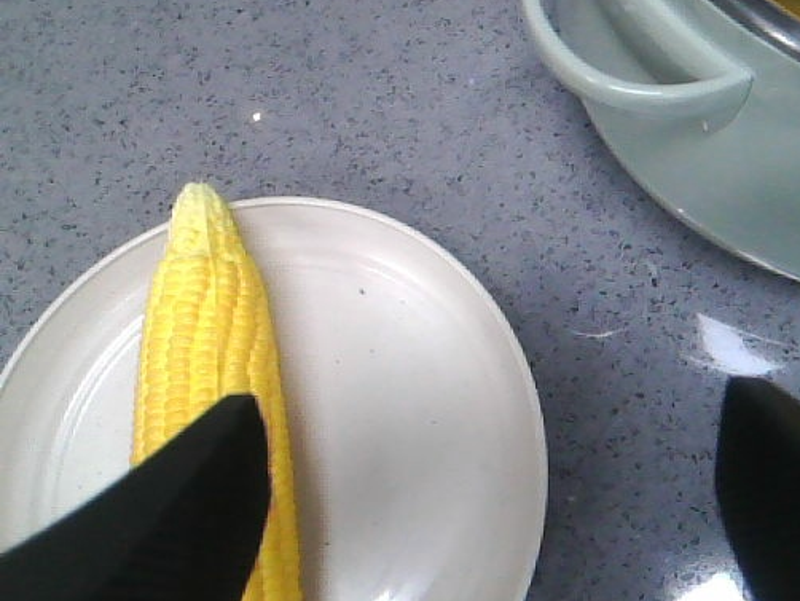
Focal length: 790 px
How far does the arm still need to advance before the fingertips are even with the cream plate at (416,416)?
[a] 32mm
[b] 142mm
[c] 15mm
[d] 68mm
-> [b] 142mm
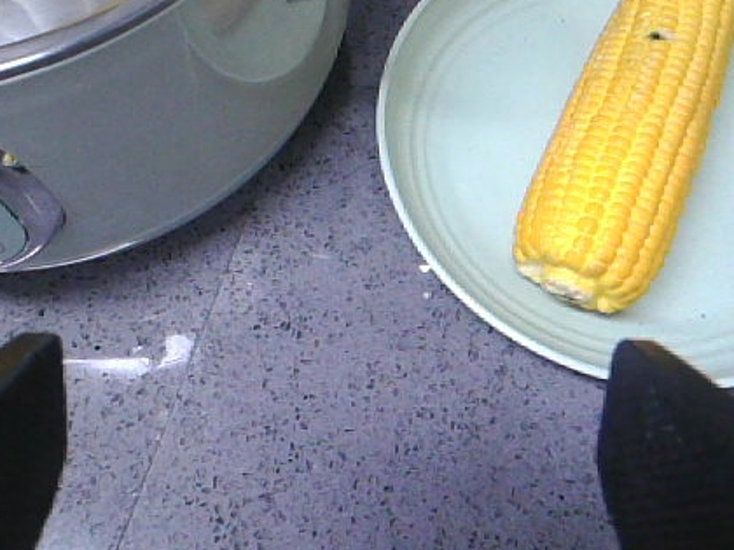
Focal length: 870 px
How far does the arm still need to advance before the fingertips are even with the pot at (34,81)?
[a] 171mm
[b] 115mm
-> [b] 115mm
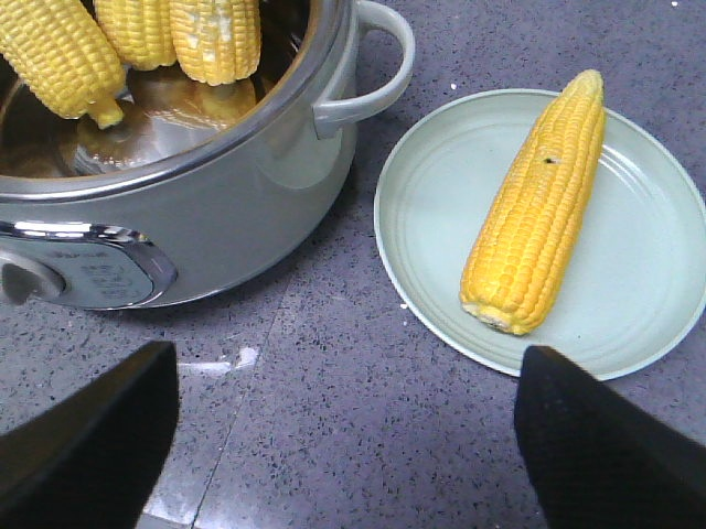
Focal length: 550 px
How far does the arm still need to advance before the fingertips are even with the pot at (168,219)?
[a] 54mm
[b] 82mm
[c] 125mm
-> [c] 125mm
